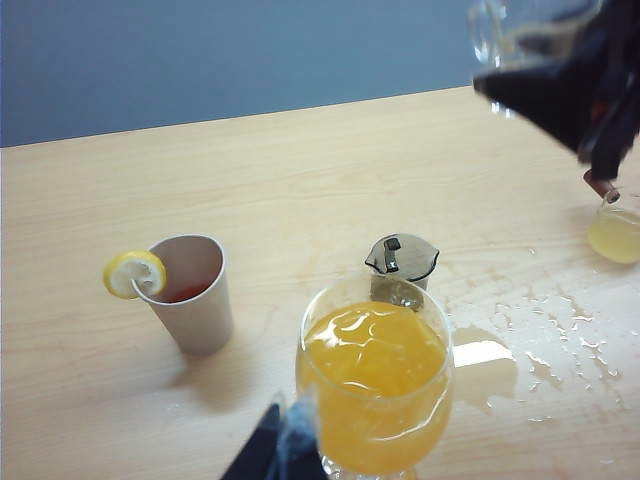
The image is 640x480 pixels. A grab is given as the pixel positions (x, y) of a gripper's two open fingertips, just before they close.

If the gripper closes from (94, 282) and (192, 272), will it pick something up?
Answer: Yes

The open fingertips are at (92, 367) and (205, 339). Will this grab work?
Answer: No

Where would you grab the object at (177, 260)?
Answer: [[137, 312], [227, 251]]

